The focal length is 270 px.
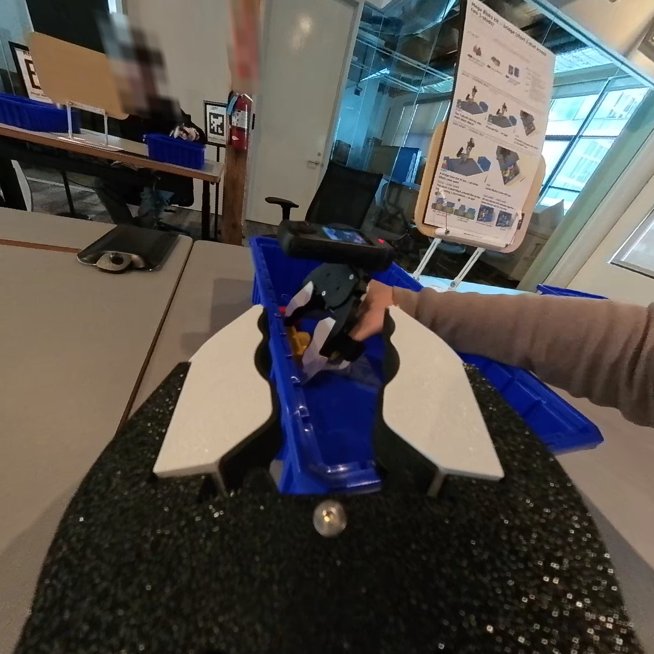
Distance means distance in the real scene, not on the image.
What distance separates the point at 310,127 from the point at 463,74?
134.83 inches

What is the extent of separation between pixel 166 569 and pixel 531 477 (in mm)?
72

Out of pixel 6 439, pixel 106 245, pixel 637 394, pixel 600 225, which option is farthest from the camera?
pixel 600 225

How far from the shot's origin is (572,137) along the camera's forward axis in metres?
3.951

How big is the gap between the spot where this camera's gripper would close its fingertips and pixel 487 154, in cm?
70.2

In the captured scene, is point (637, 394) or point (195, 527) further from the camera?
point (637, 394)

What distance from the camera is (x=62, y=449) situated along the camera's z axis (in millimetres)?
211

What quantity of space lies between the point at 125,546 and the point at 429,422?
0.068 m

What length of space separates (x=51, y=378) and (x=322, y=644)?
33.9 cm

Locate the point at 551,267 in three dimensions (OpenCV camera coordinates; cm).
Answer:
(317.4, -84.1, 388.3)

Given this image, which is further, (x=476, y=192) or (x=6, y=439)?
(x=476, y=192)

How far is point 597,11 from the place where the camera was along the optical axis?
2.286 meters

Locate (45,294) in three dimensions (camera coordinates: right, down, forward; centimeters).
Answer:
(-36.2, -4.1, 35.3)

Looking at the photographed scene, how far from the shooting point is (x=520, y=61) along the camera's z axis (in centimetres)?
60.2

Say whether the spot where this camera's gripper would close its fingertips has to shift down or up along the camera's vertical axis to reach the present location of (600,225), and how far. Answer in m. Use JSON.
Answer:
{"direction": "up", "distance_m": 1.284}

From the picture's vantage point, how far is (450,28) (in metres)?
3.726

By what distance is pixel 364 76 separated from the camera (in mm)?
3295

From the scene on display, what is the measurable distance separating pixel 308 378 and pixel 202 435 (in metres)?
0.256

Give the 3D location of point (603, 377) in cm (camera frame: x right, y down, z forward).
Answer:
(25.3, 4.7, 25.1)

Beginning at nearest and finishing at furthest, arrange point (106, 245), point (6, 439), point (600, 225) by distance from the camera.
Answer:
point (6, 439)
point (106, 245)
point (600, 225)

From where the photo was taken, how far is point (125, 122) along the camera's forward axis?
181.3cm

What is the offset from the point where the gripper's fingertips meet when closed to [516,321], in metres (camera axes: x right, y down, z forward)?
(0.195, 0.003, 0.139)

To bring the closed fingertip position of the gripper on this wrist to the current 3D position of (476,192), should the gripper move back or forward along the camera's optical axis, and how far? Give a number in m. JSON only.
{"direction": "forward", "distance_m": 0.490}

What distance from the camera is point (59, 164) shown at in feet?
4.414

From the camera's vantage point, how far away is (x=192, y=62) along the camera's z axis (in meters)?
2.776

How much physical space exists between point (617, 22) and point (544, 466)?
4282mm

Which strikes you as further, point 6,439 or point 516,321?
point 516,321
